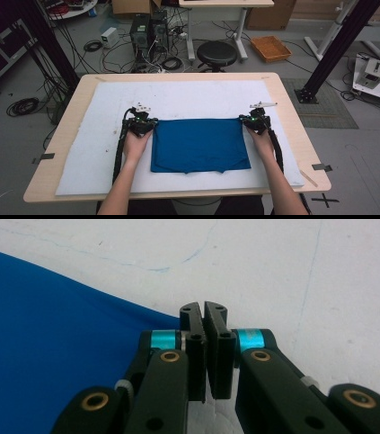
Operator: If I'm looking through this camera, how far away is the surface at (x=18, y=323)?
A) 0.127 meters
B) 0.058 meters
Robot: A
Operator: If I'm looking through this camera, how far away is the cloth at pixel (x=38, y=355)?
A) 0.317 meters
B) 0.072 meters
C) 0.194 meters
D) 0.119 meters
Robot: D
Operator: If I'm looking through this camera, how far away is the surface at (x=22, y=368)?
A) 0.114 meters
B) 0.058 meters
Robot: A
